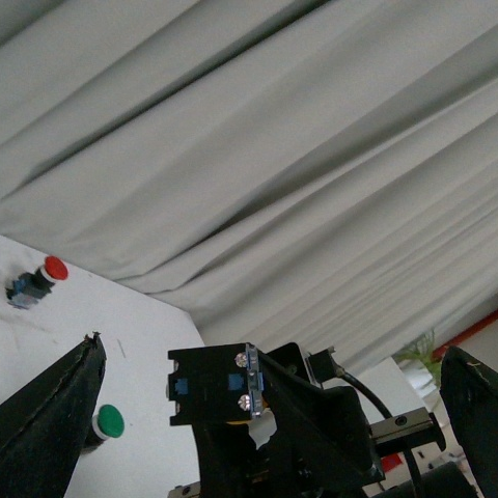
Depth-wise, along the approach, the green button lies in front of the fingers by 227 mm.
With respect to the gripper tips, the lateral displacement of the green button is 141 mm to the left.
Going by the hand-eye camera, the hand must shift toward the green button down.
